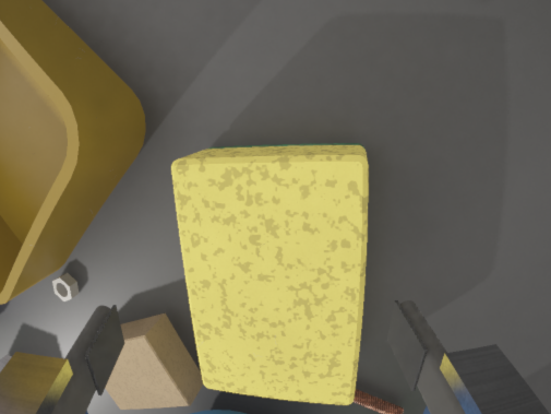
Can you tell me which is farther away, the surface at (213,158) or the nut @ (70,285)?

nut @ (70,285)

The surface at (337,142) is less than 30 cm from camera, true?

yes

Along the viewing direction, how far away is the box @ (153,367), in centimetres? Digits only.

19.1

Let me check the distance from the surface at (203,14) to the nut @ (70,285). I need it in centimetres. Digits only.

18.2

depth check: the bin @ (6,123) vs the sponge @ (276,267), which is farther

bin

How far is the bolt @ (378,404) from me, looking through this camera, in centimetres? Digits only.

18.7

